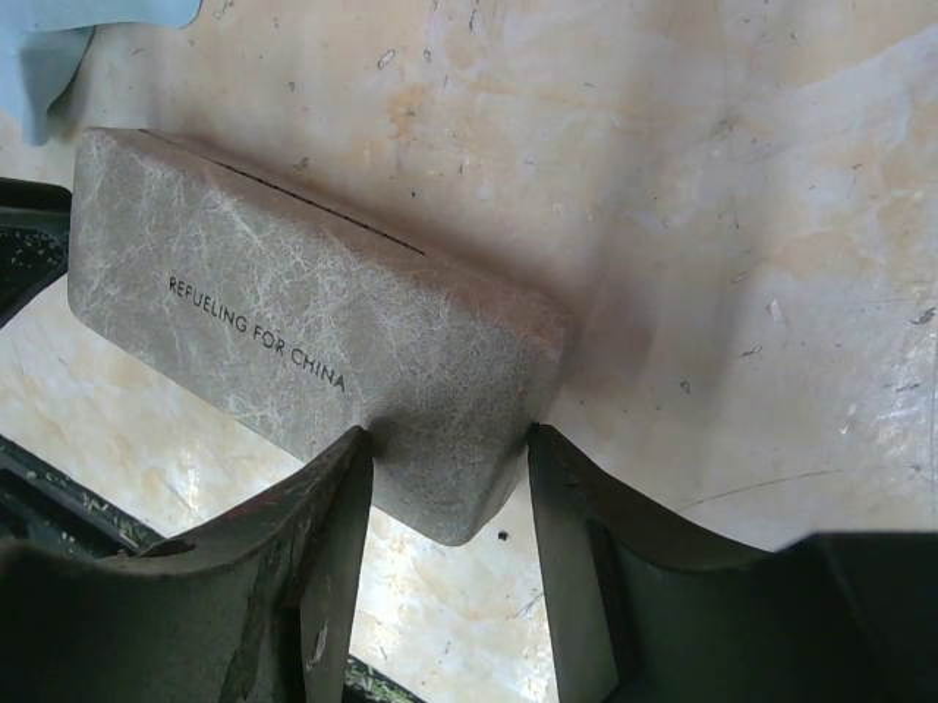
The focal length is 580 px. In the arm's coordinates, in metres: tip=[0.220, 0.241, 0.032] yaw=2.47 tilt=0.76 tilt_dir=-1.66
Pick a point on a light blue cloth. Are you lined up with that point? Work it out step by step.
Light blue cloth: pixel (44, 32)
Where the gripper would land, going straight down: (454, 434)
Error right in the picture ≈ -0.159 m
Error up in the picture ≈ 0.113 m
Picture right, in the arm's axes = (cos(yaw), sin(yaw)) = (cos(2.47), sin(2.47)) = (-0.783, 0.622)
Picture up, in the arm's axes = (-sin(yaw), cos(yaw)) = (-0.622, -0.783)
Move = error right × picture right + error up × picture up = -0.159 × (-0.783, 0.622) + 0.113 × (-0.622, -0.783) = (0.054, -0.187) m
New position = tip + move = (0.220, 0.241) + (0.054, -0.187) = (0.274, 0.054) m
Distance to move = √(0.054² + (-0.187)²) = 0.195 m
Lined up (within 0.02 m)? 0.195 ≥ 0.02, so no
